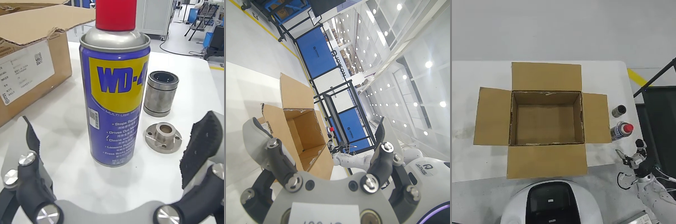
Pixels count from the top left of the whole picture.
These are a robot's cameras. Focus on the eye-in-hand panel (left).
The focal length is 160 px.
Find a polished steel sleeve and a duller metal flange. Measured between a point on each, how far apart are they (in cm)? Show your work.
Polished steel sleeve: at (161, 92), depth ≈ 26.6 cm
Duller metal flange: at (163, 136), depth ≈ 23.0 cm
Gap in the image plane ≈ 6.8 cm
Depth gap = 26.6 − 23.0 = 3.6 cm
Straight-line distance = √(gap in the image plane² + depth gap²) = √(6.8² + 3.6²) = 7.7 cm
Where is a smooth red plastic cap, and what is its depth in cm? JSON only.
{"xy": [117, 8], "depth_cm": 11.2}
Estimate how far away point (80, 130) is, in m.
0.265
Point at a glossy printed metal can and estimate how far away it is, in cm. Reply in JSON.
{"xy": [113, 98], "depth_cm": 14.6}
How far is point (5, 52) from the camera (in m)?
0.241
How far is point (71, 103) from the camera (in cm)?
32.4
